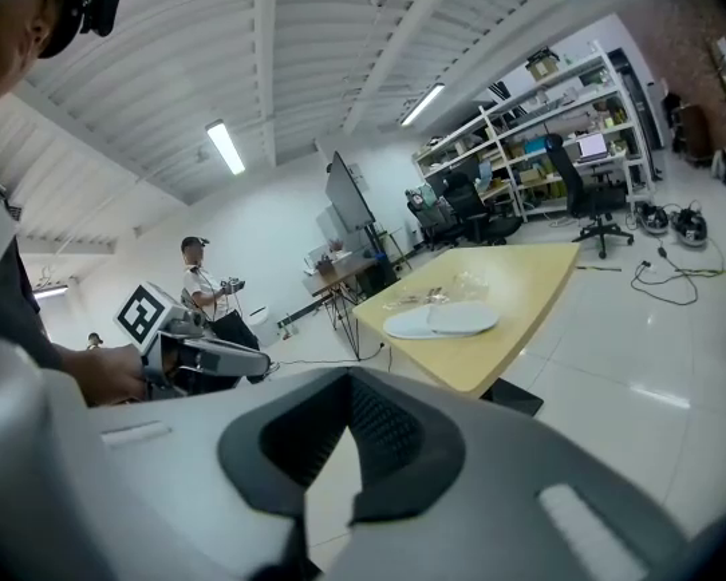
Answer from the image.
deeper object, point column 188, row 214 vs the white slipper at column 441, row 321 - Point column 188, row 214
